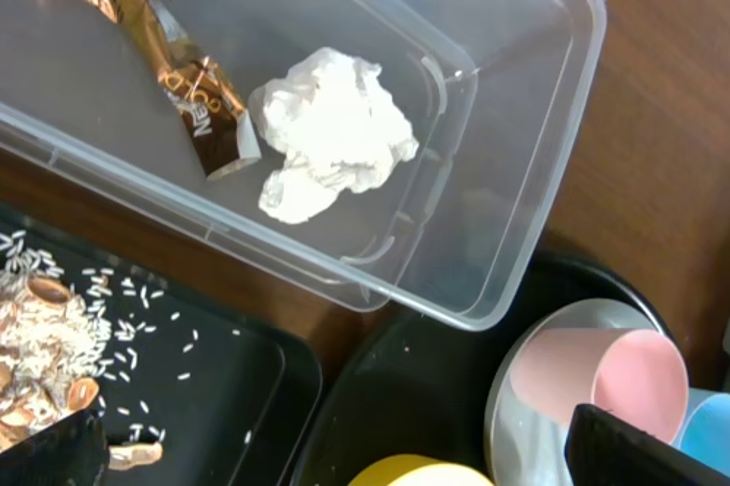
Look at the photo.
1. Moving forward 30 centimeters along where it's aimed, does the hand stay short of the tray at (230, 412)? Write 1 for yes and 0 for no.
0
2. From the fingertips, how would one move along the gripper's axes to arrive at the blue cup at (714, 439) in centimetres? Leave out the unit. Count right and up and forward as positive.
(25.2, -17.2, 16.1)
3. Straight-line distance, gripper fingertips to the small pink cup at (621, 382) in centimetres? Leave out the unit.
27.6
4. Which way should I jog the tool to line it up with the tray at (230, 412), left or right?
left
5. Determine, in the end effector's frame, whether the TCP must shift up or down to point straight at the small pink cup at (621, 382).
down
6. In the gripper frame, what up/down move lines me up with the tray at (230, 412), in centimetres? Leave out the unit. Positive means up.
-12.7
